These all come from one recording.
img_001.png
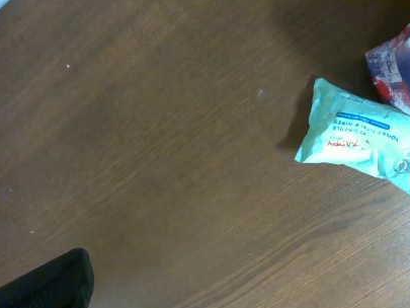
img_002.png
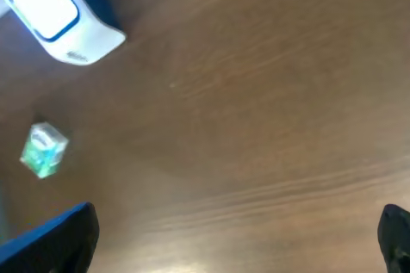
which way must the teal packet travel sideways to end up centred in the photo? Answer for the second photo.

Right

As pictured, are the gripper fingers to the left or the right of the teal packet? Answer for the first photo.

Left

